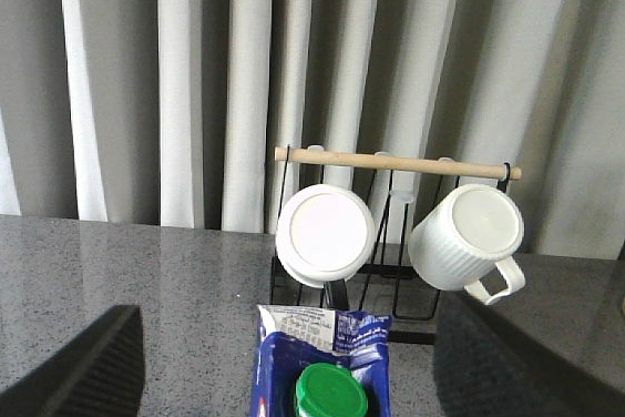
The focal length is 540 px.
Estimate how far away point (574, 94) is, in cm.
69.8
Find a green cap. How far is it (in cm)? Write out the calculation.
Position in the image: (330, 399)
Endpoints: (296, 402), (367, 405)
Apparent span = sqrt((367 - 296)^2 + (405 - 402)^2) = 71 px
True span: about 2.9 cm
Distance from the camera = focal length * true span / apparent span = 540 * 2.9 / 71 = 22.1 cm
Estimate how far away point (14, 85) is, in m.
0.66
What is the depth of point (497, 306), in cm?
64.0
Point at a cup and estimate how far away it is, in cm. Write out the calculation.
Position in the image: (471, 235)
Endpoints: (435, 207), (516, 290)
Apparent span = sqrt((516 - 435)^2 + (290 - 207)^2) = 116 px
True span: about 10.0 cm
Distance from the camera = focal length * true span / apparent span = 540 * 10.0 / 116 = 46.6 cm
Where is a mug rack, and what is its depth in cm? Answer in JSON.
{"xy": [333, 296], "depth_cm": 48.7}
